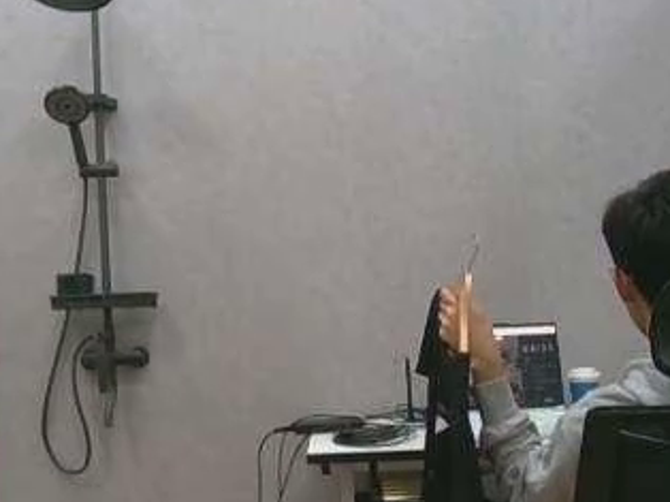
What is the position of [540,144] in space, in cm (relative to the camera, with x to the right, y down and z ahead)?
(59.0, -30.1, 242.7)

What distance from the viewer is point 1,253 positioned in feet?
7.964

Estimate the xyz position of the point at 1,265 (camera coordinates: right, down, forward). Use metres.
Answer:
(-0.960, 0.046, 2.425)

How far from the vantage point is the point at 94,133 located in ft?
7.946

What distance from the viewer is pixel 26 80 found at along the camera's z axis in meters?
2.458

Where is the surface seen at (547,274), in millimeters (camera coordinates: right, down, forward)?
(612, 70, 2405)

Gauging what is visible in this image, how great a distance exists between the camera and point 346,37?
2.448m

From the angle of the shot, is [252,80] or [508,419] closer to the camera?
[508,419]

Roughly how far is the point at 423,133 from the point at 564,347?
73.4cm

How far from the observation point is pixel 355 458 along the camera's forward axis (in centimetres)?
186.2

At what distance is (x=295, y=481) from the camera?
2.342m

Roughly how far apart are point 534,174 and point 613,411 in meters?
1.395

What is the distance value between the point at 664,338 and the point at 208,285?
4.972 feet

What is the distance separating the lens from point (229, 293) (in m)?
2.411

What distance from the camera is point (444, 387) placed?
1.412 m

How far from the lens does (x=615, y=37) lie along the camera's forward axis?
96.11 inches

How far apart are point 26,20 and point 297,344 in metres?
1.205

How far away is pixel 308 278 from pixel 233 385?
0.376 m

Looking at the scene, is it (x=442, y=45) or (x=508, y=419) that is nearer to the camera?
(x=508, y=419)

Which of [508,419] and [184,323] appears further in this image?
[184,323]

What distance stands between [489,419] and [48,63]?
1.712m
